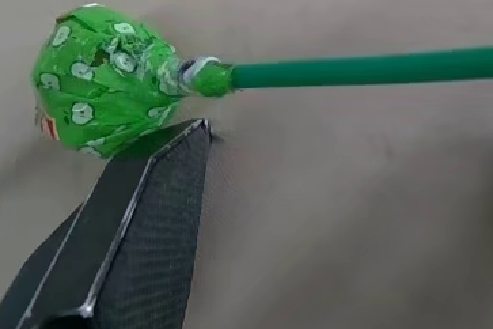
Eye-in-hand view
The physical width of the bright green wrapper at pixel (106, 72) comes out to 2.7 cm.
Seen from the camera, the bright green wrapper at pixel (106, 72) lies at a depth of 9.7 cm.
